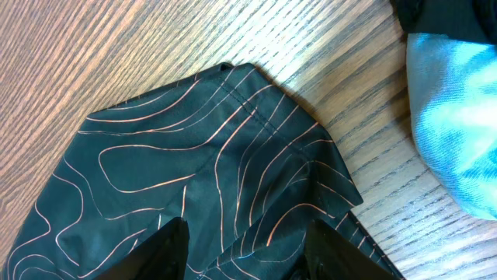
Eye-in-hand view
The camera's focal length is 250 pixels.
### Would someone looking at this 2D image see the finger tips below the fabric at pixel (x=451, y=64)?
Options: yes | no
yes

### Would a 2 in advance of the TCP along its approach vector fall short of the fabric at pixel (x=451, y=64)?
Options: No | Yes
No

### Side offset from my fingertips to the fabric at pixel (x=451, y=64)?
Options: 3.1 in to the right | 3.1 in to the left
3.1 in to the right

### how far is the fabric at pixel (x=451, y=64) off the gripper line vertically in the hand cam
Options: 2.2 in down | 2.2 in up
2.2 in up

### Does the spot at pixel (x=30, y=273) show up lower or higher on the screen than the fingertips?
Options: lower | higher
lower

